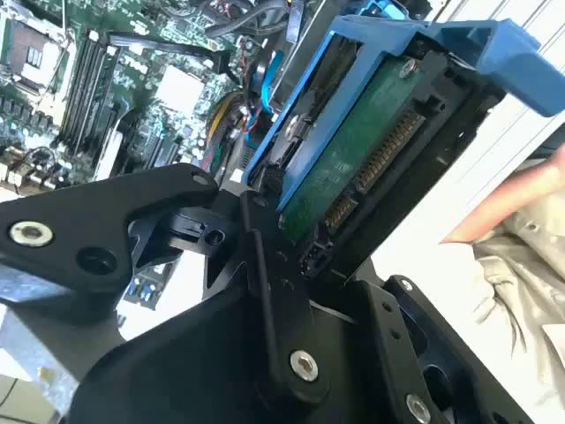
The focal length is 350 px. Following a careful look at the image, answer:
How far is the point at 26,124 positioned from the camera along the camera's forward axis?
427mm

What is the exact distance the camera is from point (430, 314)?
104 mm

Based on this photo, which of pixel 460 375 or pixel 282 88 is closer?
pixel 460 375

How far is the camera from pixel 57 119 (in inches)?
16.60

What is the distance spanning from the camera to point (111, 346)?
0.063m

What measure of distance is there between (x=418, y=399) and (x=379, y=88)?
0.080 meters

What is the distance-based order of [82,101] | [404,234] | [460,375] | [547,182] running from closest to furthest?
[460,375] < [82,101] < [404,234] < [547,182]

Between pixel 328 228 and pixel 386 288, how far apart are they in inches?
1.22

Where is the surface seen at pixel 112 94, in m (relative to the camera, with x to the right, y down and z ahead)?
(-0.199, -0.138, 0.410)

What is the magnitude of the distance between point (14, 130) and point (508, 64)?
52.7 cm

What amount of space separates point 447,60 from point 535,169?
645mm

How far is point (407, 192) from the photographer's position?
0.298 ft

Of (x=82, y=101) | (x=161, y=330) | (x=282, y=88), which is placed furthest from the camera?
(x=82, y=101)

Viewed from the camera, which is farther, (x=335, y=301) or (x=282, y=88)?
(x=282, y=88)

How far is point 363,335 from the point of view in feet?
0.285

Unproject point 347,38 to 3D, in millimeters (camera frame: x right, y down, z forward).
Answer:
(26, -68, 136)

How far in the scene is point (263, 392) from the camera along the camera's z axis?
0.061 meters

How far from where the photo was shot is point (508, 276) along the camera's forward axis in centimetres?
62.4

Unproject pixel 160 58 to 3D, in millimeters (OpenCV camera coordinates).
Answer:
(-136, -172, 391)

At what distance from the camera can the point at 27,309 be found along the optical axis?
0.200 feet

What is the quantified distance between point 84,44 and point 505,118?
518 mm

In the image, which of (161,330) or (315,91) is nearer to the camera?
(161,330)

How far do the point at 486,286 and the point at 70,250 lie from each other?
2.256 feet
